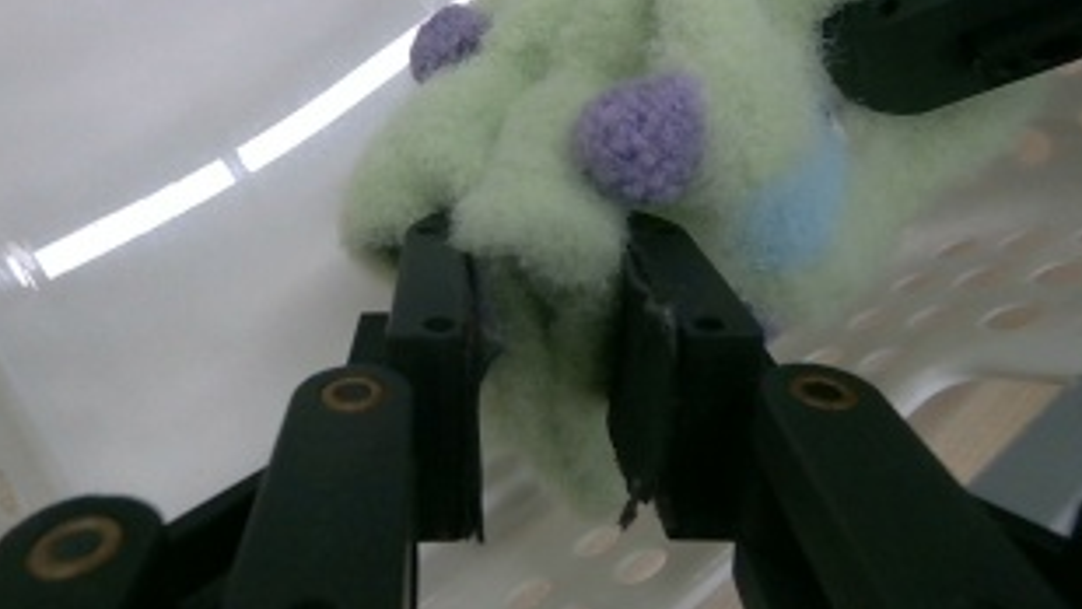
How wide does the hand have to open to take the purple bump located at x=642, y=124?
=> 14 mm.
